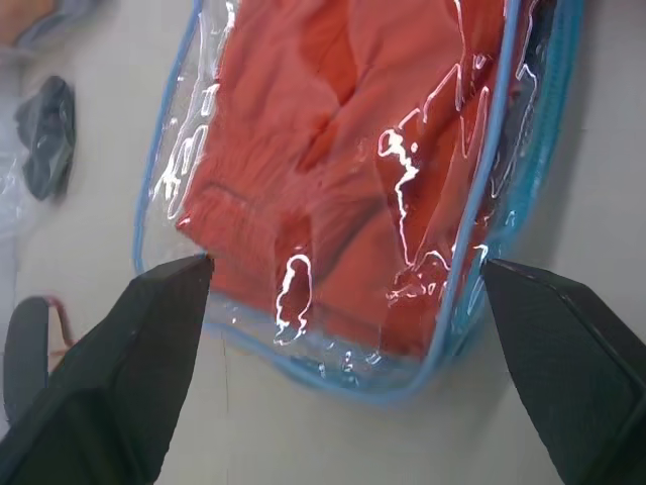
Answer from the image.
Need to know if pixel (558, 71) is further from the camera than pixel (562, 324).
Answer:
yes
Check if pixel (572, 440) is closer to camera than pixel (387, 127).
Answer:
yes
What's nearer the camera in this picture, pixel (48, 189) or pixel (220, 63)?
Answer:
Closer: pixel (220, 63)
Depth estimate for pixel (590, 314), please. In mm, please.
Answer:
67 mm from the camera.
